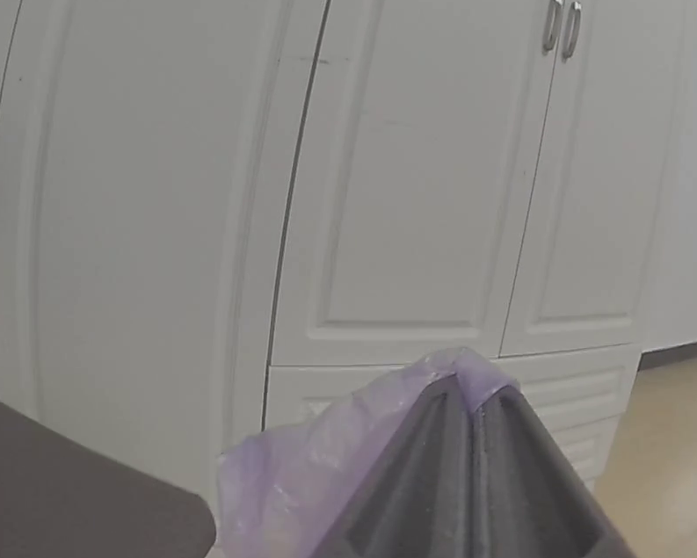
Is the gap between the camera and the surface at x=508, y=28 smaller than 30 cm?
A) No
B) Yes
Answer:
A
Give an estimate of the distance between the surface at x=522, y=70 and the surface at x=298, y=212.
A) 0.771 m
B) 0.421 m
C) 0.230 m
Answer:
B
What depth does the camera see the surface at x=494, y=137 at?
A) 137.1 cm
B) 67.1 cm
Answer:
B
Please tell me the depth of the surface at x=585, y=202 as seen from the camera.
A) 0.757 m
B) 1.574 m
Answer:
A
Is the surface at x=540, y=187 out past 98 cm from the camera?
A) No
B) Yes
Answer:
A
